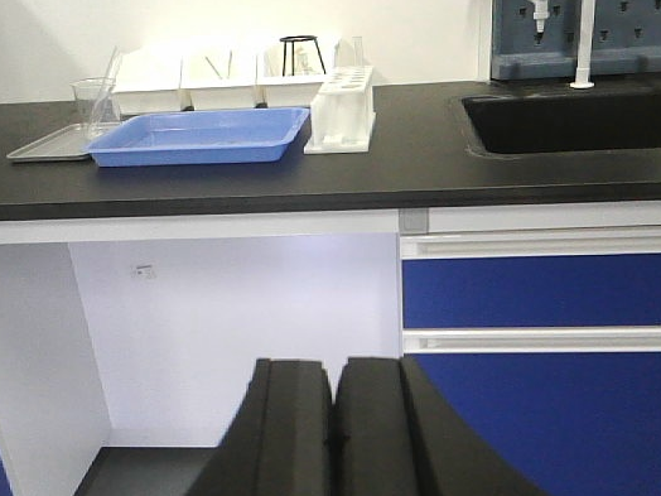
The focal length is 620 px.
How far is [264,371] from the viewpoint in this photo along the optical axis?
4.29 inches

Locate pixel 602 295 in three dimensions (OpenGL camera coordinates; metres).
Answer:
(0.356, -0.063, -0.824)

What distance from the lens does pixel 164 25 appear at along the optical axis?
1.442 metres

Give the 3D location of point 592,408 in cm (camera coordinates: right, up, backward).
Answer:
(36.9, -22.7, -89.1)

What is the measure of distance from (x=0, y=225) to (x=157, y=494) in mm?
762

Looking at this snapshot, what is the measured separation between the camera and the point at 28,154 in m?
1.032

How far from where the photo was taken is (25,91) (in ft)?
5.043

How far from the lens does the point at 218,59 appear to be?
52.60 inches

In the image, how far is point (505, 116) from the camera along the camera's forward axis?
1.244 meters

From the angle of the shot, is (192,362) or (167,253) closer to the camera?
(167,253)

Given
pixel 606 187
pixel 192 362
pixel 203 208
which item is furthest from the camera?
pixel 192 362

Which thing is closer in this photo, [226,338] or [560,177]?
[560,177]

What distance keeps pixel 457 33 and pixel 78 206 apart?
941 mm

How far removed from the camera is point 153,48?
146.4cm

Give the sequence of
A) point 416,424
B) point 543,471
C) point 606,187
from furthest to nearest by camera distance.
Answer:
1. point 543,471
2. point 606,187
3. point 416,424

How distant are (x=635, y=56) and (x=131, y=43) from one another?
111.0 cm

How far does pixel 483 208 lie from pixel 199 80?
784 mm

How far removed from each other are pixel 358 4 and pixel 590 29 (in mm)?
489

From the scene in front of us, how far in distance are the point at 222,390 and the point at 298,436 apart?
4.428 ft

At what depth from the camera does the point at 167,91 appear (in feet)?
4.183

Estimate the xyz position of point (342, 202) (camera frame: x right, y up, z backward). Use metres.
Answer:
(0.015, 0.057, -0.786)

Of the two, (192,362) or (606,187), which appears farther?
(192,362)

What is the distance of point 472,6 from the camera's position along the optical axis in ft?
4.484
